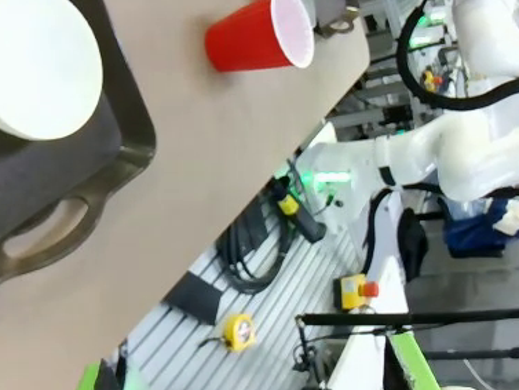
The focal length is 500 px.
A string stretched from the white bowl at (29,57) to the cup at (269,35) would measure 29.1 centimetres.
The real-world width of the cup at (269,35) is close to 7.9 centimetres.
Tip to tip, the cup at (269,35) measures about 12.7 centimetres.
